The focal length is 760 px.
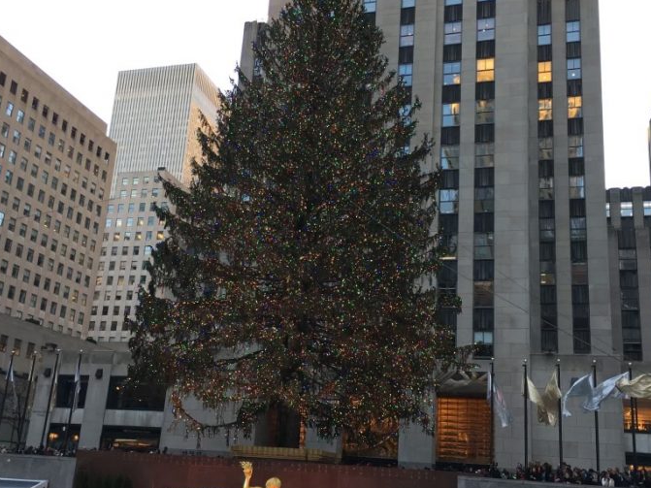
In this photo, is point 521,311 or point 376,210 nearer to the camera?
point 376,210

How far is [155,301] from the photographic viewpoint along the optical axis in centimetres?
3238

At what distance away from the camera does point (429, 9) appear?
59.1m

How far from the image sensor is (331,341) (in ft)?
101

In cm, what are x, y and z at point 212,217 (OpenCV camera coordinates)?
(-489, -113, 3307)

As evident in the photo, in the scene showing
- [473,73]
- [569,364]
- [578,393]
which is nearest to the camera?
[578,393]

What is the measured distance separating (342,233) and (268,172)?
4.40m

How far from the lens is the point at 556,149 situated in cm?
6198

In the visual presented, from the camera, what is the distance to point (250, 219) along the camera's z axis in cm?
3056

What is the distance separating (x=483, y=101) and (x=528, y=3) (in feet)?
41.5

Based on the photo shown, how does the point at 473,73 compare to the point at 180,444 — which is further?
the point at 473,73

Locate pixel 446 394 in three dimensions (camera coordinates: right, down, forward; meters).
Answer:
(8.15, 10.11, 50.96)

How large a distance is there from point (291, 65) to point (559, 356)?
23.6 meters

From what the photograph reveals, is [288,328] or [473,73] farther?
[473,73]

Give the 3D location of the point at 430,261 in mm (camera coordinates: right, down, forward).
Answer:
(4509, 755, 32768)

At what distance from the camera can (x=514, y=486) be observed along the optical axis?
2524 centimetres

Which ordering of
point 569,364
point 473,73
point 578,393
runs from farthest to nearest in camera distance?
point 473,73 > point 569,364 > point 578,393

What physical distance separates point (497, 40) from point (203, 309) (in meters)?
36.7

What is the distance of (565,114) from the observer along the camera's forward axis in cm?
6228

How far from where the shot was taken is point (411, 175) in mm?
34740

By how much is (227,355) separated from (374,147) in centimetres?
1770

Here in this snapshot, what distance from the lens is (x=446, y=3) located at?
60183 mm

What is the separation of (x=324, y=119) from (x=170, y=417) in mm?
24274
